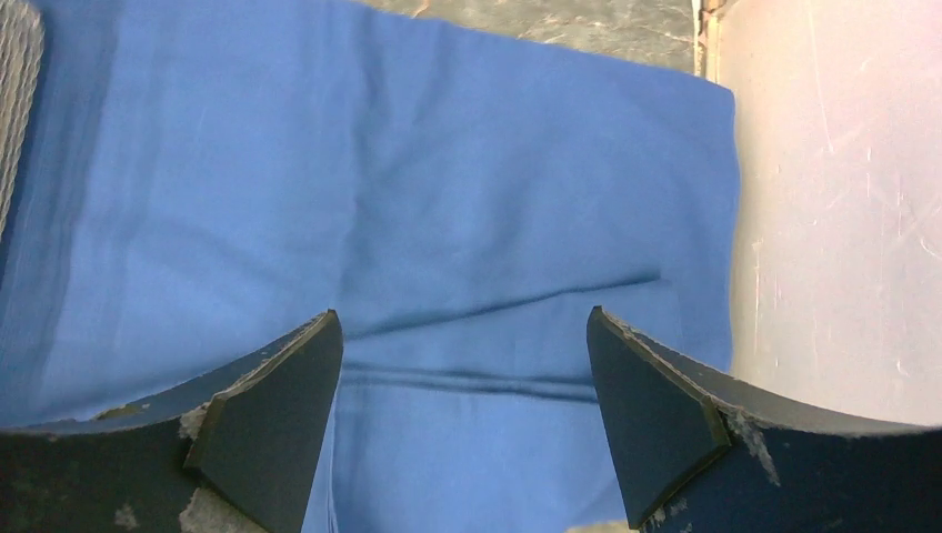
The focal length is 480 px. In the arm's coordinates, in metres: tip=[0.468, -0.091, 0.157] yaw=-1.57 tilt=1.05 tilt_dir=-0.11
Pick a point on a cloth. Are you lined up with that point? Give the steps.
Cloth: at (302, 156)
Going straight down, the gripper lands at: (421, 332)
Error right in the image ≈ -0.074 m
Error up in the image ≈ 0.106 m
Image right, in the arm's axes = (cos(yaw), sin(yaw)) = (cos(-1.57), sin(-1.57)) = (0.001, -1.000)
Image up, in the arm's axes = (-sin(yaw), cos(yaw)) = (1.000, 0.001)
Move = error right * image right + error up * image up = -0.074 * (0.001, -1.000) + 0.106 * (1.000, 0.001) = (0.106, 0.074) m
Goal = tip + move = (0.468, -0.091) + (0.106, 0.074) = (0.574, -0.017) m
Length of the move = sqrt(0.106^2 + 0.074^2) = 0.129 m
Lined up (within 0.02 m)? 0.129 >= 0.02, so no
